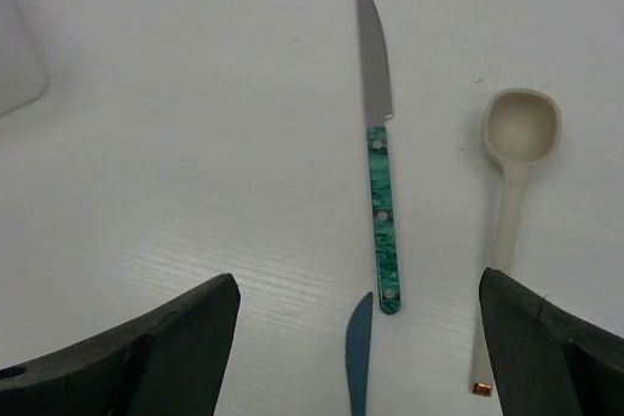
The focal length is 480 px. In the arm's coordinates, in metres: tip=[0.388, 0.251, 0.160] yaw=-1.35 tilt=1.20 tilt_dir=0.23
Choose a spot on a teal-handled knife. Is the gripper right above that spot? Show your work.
Teal-handled knife: pixel (376, 82)
Going straight down, the gripper lands at: (371, 330)
Offset right in the image ≈ 0.004 m
Offset up in the image ≈ 0.158 m
Image right, in the arm's axes = (cos(yaw), sin(yaw)) = (cos(-1.35), sin(-1.35)) = (0.219, -0.976)
Image up, in the arm's axes = (-sin(yaw), cos(yaw)) = (0.976, 0.219)
Move = offset right * image right + offset up * image up = 0.004 * (0.219, -0.976) + 0.158 * (0.976, 0.219) = (0.155, 0.031) m
Target = tip + move = (0.388, 0.251) + (0.155, 0.031) = (0.543, 0.282) m
Length of the move = sqrt(0.155^2 + 0.031^2) = 0.158 m
Lined up (within 0.02 m)? 0.158 >= 0.02, so no
